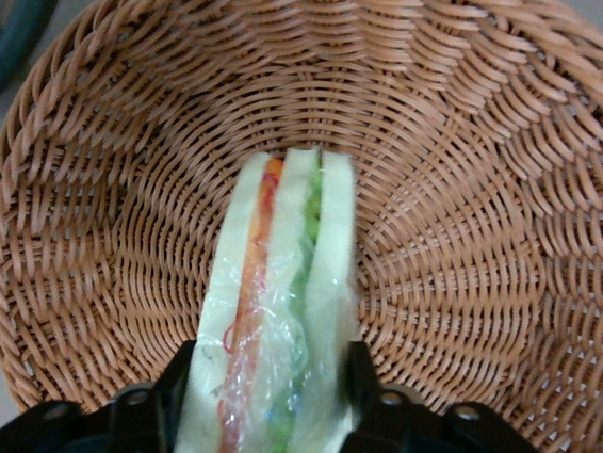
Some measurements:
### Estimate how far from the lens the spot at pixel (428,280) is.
19.4 centimeters.

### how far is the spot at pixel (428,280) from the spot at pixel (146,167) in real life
14.8 centimeters.

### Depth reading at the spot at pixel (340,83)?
18.3 centimeters.

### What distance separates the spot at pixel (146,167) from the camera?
20.7 centimeters.

